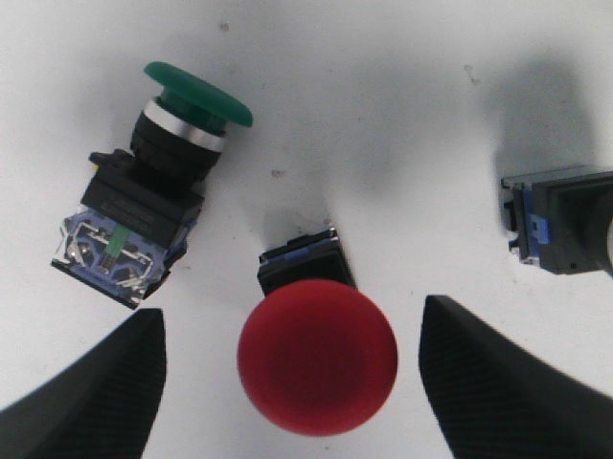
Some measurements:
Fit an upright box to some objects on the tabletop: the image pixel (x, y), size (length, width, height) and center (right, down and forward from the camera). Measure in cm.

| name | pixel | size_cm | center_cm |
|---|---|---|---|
| green push button | [199, 103] | [3.5, 1.4, 3.7] | [-3.6, -4.3, 16.2] |

